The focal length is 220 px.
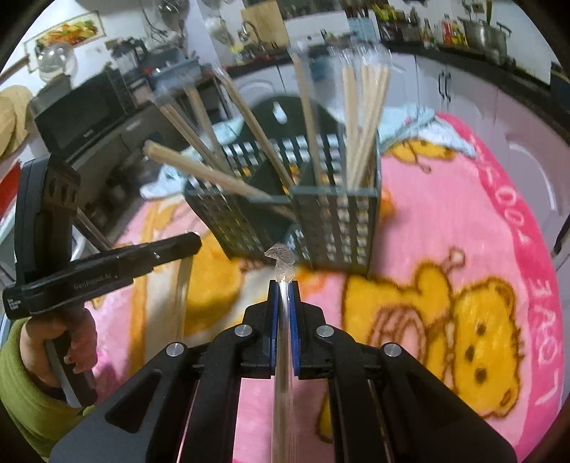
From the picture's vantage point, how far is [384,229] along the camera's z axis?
0.23 metres

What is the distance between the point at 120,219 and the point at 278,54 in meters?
1.62

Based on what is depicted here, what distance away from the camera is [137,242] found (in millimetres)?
369

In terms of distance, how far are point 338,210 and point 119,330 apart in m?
0.34

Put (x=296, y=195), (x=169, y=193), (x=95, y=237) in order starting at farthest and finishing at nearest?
(x=95, y=237), (x=169, y=193), (x=296, y=195)

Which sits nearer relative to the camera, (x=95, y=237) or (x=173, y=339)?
(x=173, y=339)

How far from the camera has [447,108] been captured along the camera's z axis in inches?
23.39

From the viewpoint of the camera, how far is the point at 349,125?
0.531ft

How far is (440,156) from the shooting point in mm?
293

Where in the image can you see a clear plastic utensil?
(283,356)

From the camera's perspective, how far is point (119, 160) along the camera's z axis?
96.5cm

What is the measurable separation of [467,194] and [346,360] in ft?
1.01

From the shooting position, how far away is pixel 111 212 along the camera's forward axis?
87.9 cm

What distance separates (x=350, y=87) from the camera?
146 mm

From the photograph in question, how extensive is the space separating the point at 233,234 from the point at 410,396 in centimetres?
21.2

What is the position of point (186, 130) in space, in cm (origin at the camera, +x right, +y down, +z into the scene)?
(-9.4, -10.1, 18.2)

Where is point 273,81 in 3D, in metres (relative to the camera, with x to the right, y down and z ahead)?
(-0.063, -0.940, 1.117)

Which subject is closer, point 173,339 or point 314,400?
point 314,400
